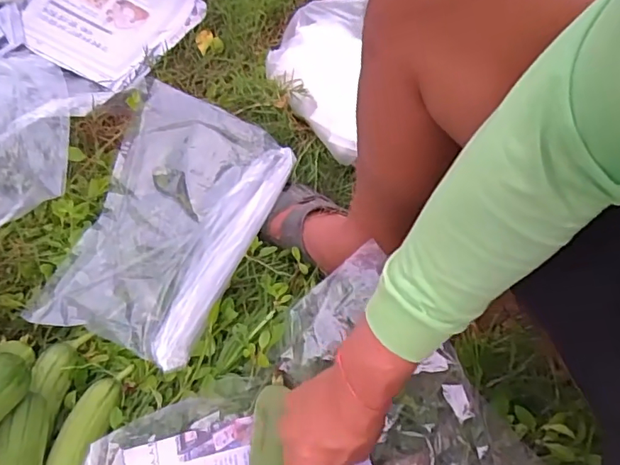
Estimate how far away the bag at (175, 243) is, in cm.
67.5
